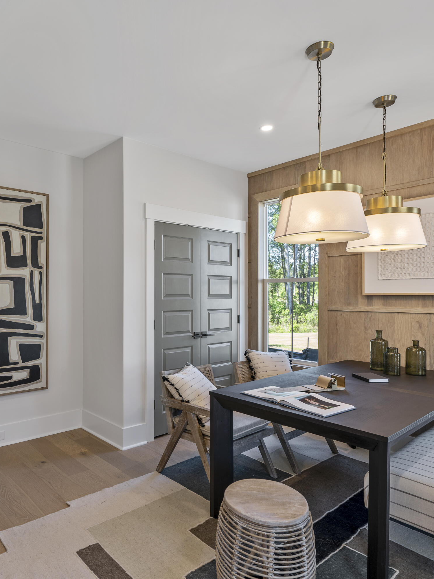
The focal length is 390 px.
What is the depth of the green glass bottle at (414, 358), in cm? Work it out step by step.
Opposite edges: (416, 340), (416, 375)
Actual span ≈ 26.5 cm
Span in pixels = 375 − 340 = 35 px
Distance from the camera = focal length × actual span / span in pixels = 390 × 26.5 / 35 = 295.3 cm
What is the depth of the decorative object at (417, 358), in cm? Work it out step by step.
Opposite edges: (416, 340), (416, 375)
Actual span ≈ 26.5 cm
Span in pixels = 375 − 340 = 35 px
Distance from the camera = focal length × actual span / span in pixels = 390 × 26.5 / 35 = 295.3 cm
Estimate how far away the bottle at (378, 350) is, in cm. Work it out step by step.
Opposite edges: (380, 330), (376, 370)
Actual span ≈ 32.8 cm
Span in pixels = √((380 − 376)² + (370 − 330)²) = 40 px
Distance from the camera = focal length × actual span / span in pixels = 390 × 32.8 / 40 = 319.8 cm
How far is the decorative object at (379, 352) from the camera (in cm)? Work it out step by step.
Opposite edges: (381, 329), (375, 370)
Actual span ≈ 32.9 cm
Span in pixels = √((381 − 375)² + (370 − 329)²) = 41 px
Distance from the camera = focal length × actual span / span in pixels = 390 × 32.9 / 41 = 313.0 cm
